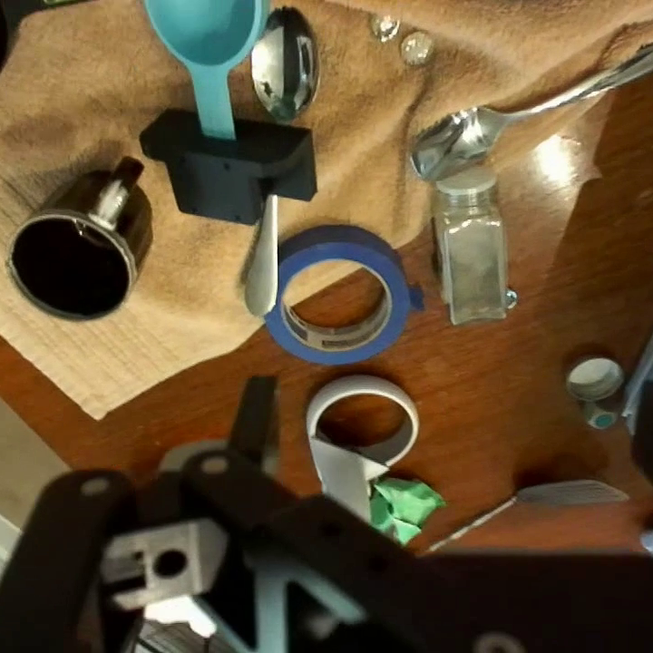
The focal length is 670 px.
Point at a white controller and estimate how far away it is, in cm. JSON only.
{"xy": [361, 385], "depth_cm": 54.2}
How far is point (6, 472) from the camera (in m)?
1.706
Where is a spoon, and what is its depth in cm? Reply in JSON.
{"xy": [456, 144], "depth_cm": 41.7}
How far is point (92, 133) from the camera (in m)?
0.433
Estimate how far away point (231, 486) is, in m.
0.109
